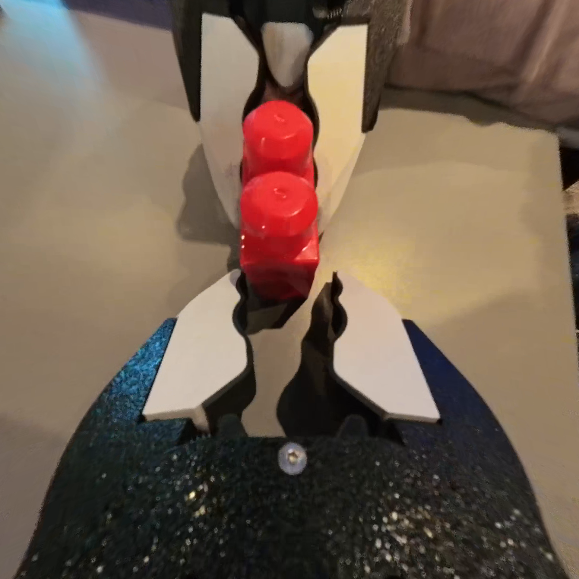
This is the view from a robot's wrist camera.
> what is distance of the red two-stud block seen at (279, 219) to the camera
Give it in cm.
8.0 centimeters.
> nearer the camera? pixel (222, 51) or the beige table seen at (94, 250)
Pixel (222, 51).
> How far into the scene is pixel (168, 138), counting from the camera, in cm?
18.8 centimeters.
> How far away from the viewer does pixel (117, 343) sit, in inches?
5.5 inches.
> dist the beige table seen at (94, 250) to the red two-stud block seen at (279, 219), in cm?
14.7 centimeters.
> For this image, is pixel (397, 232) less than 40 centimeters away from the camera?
Yes.
